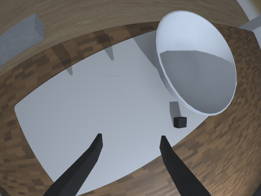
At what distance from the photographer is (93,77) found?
0.633 ft

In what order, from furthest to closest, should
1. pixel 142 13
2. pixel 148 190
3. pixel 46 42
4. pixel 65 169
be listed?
pixel 142 13
pixel 46 42
pixel 148 190
pixel 65 169

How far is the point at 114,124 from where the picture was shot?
0.637 feet

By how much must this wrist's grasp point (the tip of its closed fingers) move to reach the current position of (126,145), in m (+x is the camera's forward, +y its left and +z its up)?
(0.064, 0.007, -0.032)

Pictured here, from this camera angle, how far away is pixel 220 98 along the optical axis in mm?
187

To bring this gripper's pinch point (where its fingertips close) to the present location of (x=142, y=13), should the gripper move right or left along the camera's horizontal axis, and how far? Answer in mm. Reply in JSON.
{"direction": "right", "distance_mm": 131}

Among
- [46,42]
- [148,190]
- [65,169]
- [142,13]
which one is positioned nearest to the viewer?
[65,169]

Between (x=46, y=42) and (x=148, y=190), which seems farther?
(x=46, y=42)

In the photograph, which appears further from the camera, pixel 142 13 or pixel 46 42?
pixel 142 13

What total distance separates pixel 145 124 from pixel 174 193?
0.200 m

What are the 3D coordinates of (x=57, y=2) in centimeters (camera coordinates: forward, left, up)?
(88.6, 84.7, 111.4)

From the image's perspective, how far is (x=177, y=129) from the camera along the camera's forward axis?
214 millimetres

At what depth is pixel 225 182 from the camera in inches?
9.51

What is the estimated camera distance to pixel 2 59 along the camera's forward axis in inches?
26.32

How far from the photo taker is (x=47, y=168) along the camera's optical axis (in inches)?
6.47

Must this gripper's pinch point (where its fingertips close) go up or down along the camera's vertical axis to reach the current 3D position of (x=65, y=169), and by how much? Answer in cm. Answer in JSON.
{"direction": "down", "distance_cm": 8.4}

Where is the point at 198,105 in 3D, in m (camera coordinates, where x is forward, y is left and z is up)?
(0.191, -0.124, -0.013)

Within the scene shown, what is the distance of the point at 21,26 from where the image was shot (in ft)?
1.984

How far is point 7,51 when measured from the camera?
64.1 centimetres

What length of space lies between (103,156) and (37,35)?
1174 millimetres

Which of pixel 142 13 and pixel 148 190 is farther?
pixel 142 13

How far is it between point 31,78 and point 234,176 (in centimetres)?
68.0

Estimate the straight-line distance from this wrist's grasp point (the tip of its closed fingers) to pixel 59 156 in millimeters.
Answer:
148

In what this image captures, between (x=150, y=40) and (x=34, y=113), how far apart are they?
0.266 meters

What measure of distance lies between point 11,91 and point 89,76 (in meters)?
0.185

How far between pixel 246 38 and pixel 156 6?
1.130 m

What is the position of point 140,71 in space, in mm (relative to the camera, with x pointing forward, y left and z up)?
(208, -17, 48)
